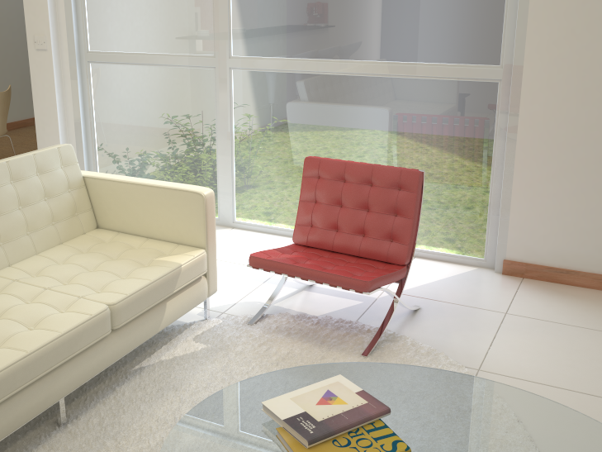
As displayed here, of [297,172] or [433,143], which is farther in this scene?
[297,172]

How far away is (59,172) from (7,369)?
1.52 metres

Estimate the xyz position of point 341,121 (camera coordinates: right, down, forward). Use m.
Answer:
(0.27, -0.70, 4.91)

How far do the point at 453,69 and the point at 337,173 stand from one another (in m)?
1.08

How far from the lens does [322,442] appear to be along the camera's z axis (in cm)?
221

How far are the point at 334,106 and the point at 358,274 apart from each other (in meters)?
1.63

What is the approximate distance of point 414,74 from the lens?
461 cm

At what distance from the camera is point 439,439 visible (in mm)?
2286

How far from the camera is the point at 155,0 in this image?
17.2 ft

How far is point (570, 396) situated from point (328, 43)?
2641 mm

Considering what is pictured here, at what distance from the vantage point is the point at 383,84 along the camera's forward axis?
472cm

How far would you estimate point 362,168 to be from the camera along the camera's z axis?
399 cm

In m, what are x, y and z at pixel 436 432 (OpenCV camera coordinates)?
(0.42, 0.64, 2.32)

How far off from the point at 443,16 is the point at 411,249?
4.95ft

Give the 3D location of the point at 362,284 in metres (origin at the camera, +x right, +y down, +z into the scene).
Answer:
(0.29, 0.28, 3.50)

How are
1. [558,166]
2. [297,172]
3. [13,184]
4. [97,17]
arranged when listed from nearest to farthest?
1. [13,184]
2. [558,166]
3. [297,172]
4. [97,17]

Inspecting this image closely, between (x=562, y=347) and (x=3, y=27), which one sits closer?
(x=562, y=347)

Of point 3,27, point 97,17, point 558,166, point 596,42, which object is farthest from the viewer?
point 3,27

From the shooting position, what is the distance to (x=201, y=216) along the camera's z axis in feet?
12.3

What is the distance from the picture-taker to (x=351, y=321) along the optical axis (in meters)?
3.97

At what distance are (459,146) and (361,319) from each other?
1.35m

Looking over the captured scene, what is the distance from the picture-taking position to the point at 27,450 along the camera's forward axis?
283 cm

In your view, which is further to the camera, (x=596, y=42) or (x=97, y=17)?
(x=97, y=17)
